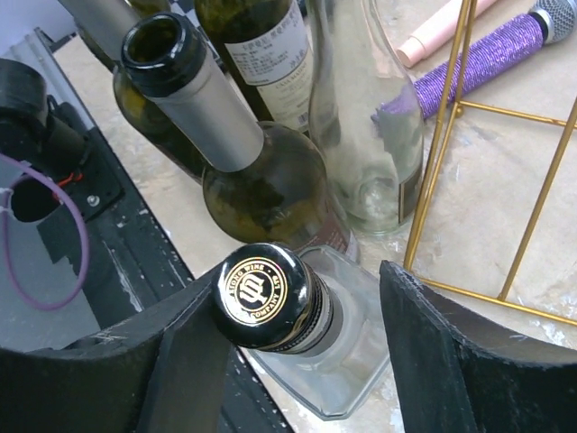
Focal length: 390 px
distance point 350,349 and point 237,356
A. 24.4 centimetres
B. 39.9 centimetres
A. 24.4 centimetres
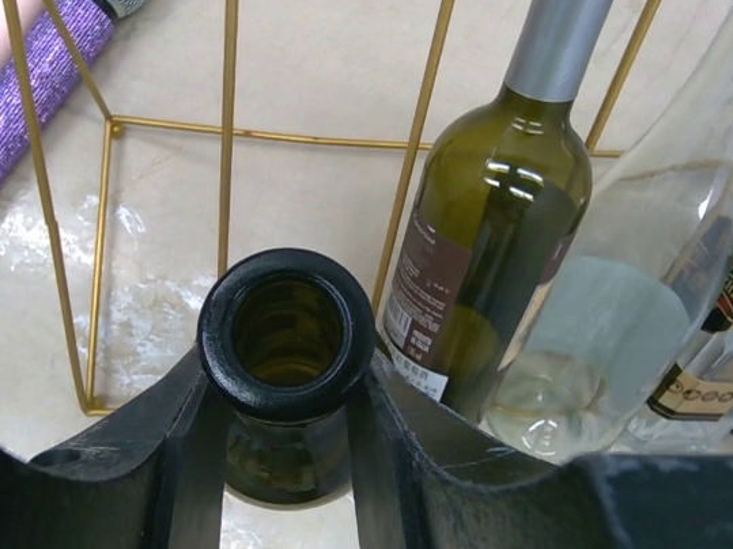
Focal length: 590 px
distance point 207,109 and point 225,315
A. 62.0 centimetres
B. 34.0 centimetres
B. 34.0 centimetres
